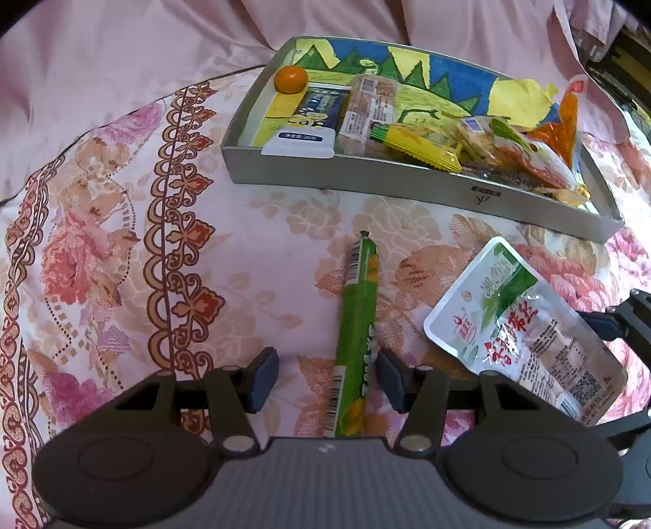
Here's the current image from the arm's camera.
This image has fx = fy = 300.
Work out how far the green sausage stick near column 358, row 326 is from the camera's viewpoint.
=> Its depth is about 15.5 centimetres.
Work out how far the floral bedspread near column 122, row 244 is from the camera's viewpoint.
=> Its depth is about 17.6 centimetres.
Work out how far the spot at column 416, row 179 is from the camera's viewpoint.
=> Its depth is about 18.8 centimetres.
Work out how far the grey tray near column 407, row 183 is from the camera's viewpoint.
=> Its depth is about 19.3 centimetres.
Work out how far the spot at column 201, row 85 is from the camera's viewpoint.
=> Its depth is about 27.2 centimetres.
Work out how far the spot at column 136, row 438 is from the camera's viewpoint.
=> Its depth is about 5.2 centimetres.
